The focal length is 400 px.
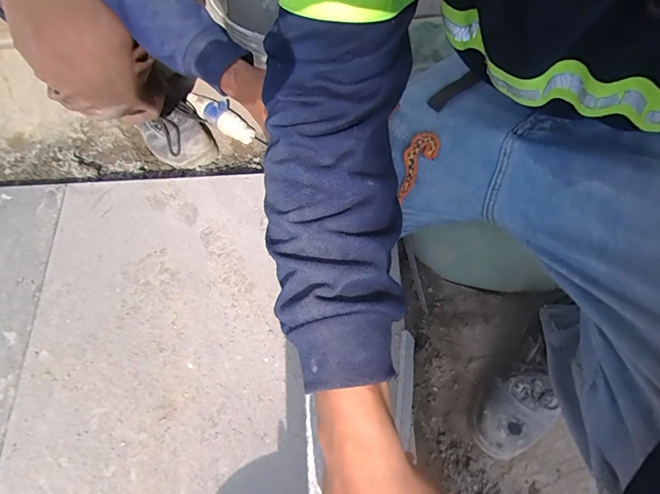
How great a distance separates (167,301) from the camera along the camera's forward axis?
63.9 centimetres

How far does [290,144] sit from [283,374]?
0.431 meters

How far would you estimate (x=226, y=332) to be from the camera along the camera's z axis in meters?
0.618

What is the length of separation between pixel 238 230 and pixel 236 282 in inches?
3.62

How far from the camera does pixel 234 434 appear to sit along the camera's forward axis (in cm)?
56.6

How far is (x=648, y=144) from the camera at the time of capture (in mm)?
327

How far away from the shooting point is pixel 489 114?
0.412 metres

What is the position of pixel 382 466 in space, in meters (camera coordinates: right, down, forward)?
(0.027, 0.115, 0.207)

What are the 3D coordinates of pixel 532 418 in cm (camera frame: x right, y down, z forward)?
(30.1, 25.5, 58.9)

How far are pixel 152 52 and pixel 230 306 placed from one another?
1.205ft

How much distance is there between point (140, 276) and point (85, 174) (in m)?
0.276

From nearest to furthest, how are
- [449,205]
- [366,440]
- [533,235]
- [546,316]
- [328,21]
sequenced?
[366,440] → [328,21] → [533,235] → [449,205] → [546,316]

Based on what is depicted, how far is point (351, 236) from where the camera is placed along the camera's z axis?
0.764 ft

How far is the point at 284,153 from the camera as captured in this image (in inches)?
9.80

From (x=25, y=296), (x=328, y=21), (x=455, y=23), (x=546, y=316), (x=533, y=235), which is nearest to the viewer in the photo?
(x=328, y=21)

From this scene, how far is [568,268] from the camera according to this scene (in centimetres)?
34.2

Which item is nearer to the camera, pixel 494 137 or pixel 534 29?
pixel 534 29

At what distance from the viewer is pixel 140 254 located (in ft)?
2.197

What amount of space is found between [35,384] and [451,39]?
0.721m

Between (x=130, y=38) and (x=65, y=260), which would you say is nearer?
(x=130, y=38)

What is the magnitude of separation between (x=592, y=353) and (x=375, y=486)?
225mm

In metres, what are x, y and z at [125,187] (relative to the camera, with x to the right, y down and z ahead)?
(-0.370, -0.108, 0.718)

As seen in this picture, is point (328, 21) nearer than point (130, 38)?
Yes
